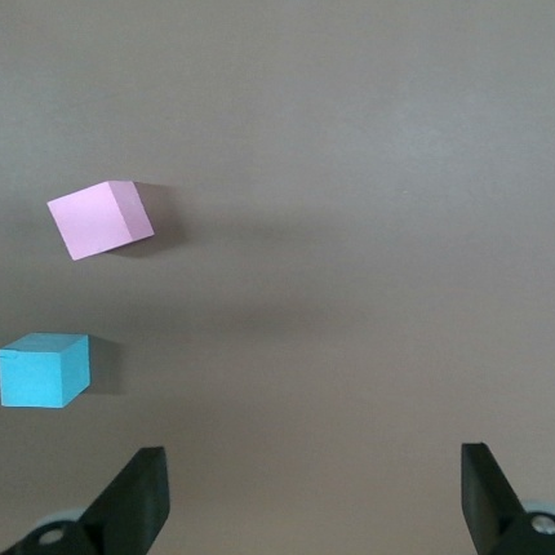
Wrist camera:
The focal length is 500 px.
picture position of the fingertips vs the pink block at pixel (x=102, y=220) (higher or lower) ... Lower
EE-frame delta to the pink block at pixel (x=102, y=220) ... Left: 8.5 inches, up: 2.8 inches, forward: 12.3 inches
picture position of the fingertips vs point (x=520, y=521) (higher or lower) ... Higher
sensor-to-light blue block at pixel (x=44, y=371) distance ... 19.2 inches
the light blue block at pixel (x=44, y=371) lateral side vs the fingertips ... Left
